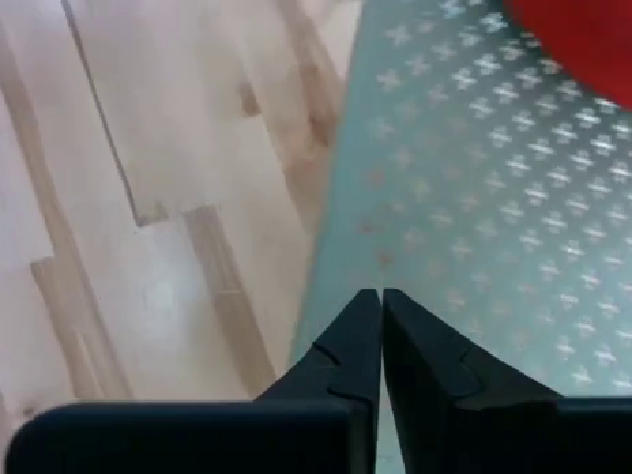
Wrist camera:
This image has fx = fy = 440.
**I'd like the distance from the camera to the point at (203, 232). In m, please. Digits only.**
0.258

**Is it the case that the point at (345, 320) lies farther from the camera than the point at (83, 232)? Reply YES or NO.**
NO.

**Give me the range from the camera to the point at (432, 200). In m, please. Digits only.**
0.136

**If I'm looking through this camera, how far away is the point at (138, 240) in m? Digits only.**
0.253

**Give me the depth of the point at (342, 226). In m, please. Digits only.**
0.132

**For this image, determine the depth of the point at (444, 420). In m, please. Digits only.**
0.061

